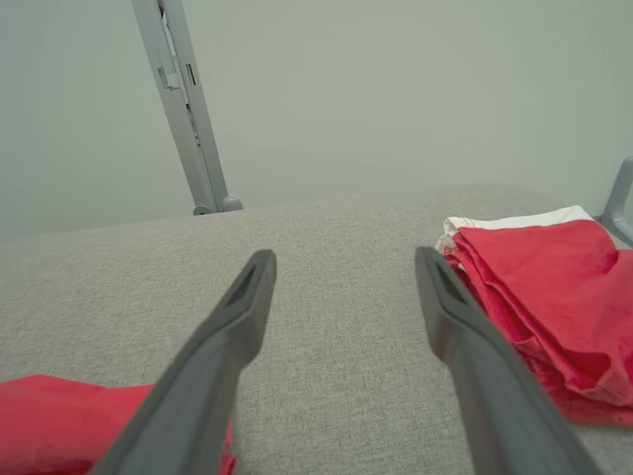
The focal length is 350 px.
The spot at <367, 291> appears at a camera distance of 11 inches.
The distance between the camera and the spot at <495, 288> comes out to 8 inches.
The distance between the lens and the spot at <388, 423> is 8 inches.
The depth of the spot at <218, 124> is 27 inches.
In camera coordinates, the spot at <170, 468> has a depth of 2 inches.
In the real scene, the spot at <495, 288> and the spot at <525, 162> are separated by 27 inches, point to point.
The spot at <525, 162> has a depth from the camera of 30 inches.
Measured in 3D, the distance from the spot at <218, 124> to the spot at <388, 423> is 24 inches.
